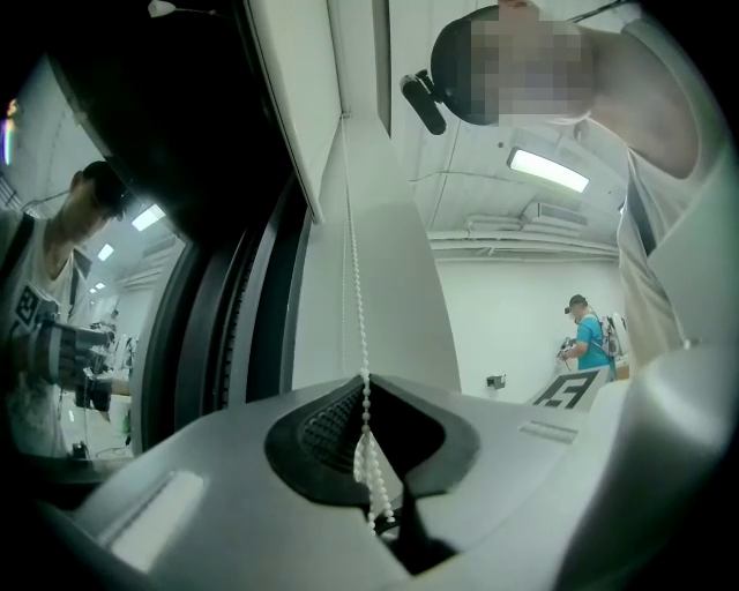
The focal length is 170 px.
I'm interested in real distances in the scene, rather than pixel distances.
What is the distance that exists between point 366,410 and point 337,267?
22.8 centimetres

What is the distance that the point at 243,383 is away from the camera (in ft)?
0.52

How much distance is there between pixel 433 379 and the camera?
20.1 cm

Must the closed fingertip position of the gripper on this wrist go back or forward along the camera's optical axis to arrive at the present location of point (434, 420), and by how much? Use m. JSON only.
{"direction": "back", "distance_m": 0.052}

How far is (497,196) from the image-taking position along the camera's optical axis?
1454mm

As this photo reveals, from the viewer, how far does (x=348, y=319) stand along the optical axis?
24.8 cm

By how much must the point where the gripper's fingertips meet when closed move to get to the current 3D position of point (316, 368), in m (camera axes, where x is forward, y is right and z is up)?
(0.112, -0.075, -0.050)

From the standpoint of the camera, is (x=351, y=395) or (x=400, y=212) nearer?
(x=351, y=395)

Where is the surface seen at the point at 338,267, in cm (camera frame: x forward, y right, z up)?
(28.7, -4.6, 4.4)

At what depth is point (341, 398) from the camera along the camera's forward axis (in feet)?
0.27

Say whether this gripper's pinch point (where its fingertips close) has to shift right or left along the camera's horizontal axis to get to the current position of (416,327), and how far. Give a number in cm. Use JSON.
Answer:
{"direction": "right", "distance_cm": 6.1}

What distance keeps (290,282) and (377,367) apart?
0.17 meters

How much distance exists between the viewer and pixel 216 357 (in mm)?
149

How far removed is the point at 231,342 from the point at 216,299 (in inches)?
2.28

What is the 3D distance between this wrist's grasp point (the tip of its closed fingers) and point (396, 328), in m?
0.13

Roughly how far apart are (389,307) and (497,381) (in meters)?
2.11

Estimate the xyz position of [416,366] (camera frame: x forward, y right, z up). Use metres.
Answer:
(0.210, 0.065, -0.095)

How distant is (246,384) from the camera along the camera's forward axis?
0.544 ft

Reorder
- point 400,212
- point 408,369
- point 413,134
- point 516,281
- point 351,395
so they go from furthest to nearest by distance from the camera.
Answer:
1. point 516,281
2. point 413,134
3. point 400,212
4. point 408,369
5. point 351,395

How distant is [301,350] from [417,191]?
1.76 metres

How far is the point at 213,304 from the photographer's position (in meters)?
0.17

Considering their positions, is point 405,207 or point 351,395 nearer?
point 351,395

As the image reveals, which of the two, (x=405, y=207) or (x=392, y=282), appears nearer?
(x=392, y=282)

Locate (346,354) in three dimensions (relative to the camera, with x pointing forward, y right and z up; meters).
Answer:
(0.227, -0.026, -0.084)

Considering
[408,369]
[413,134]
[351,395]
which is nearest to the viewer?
[351,395]

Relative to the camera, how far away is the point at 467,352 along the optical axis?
1668mm

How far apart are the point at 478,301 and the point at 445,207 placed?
3.773 ft
